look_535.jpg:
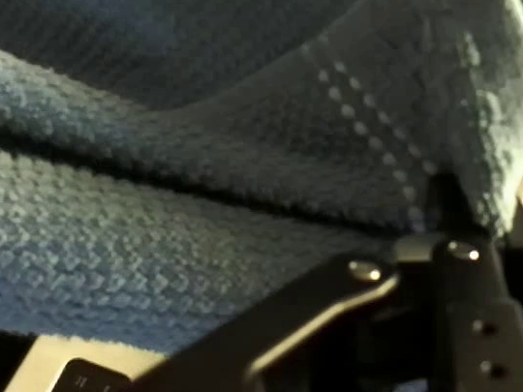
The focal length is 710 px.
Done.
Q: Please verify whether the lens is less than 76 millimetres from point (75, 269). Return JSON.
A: {"answer": false}
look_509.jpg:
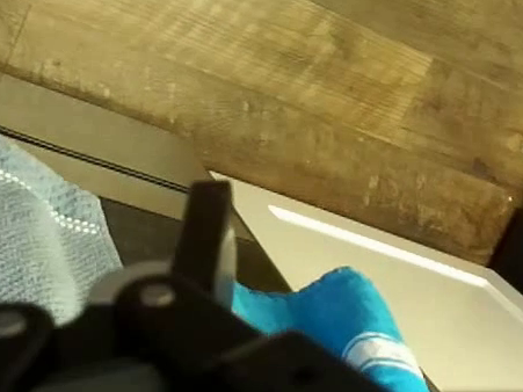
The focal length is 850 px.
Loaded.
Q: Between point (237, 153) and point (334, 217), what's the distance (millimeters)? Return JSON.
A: {"answer_mm": 199}
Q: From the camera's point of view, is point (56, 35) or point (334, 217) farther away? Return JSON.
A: {"answer": "point (334, 217)"}
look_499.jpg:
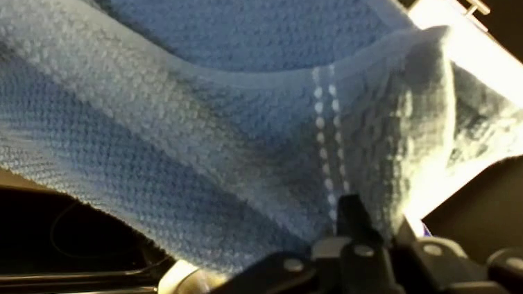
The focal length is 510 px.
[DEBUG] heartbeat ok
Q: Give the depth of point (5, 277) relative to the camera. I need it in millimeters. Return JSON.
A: {"answer_mm": 600}
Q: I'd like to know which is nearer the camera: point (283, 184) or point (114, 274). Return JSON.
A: {"answer": "point (283, 184)"}
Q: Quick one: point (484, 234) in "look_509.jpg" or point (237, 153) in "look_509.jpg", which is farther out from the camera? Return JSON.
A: {"answer": "point (484, 234) in \"look_509.jpg\""}
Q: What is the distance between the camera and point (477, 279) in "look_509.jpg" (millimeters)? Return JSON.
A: {"answer_mm": 1454}
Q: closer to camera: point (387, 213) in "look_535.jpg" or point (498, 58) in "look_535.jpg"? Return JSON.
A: {"answer": "point (498, 58) in \"look_535.jpg\""}
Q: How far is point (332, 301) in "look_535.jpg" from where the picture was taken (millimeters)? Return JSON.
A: {"answer_mm": 114}
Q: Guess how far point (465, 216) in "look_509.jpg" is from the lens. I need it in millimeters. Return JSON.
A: {"answer_mm": 1527}
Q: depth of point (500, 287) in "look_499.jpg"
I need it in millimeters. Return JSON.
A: {"answer_mm": 103}
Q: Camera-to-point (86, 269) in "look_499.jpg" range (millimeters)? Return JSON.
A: {"answer_mm": 669}
